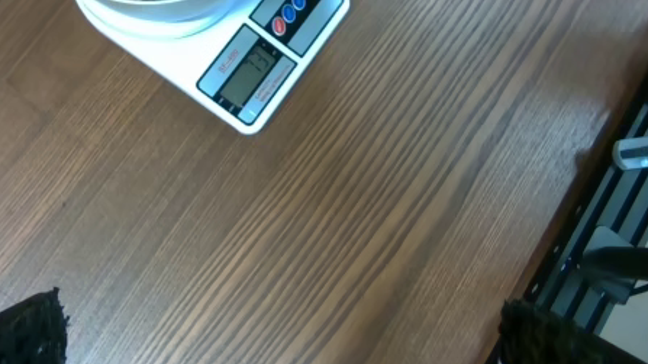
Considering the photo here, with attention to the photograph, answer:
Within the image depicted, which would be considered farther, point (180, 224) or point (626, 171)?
point (626, 171)

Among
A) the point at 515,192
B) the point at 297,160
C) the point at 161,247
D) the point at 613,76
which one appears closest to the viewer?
the point at 161,247

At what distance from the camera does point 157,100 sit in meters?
0.377

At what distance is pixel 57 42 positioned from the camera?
0.369m

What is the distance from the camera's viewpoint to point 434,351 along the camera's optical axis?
0.393 m

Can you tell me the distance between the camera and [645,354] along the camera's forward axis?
0.415 metres

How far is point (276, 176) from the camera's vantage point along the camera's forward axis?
1.269 ft

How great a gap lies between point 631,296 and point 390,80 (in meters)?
0.268

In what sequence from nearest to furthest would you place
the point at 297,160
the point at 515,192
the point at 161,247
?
the point at 161,247, the point at 297,160, the point at 515,192

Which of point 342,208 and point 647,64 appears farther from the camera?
point 647,64

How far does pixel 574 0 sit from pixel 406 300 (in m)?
0.325

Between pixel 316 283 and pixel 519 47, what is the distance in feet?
0.925

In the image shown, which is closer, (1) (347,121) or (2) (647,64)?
(1) (347,121)

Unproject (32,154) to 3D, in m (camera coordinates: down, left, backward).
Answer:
(-0.022, 0.232, -0.357)

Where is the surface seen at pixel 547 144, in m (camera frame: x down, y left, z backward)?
(-0.034, -0.198, -0.430)

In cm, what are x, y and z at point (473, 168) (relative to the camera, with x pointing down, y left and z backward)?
(-1.2, -12.8, -41.6)

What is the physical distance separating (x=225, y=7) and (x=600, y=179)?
34.9cm

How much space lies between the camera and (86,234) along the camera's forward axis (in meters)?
0.358

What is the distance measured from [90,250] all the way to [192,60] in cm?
16.8

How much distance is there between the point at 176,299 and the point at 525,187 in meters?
0.309

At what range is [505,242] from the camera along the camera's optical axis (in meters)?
0.414

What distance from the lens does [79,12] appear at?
0.374 m

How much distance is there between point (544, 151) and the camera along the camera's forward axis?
42.9 centimetres
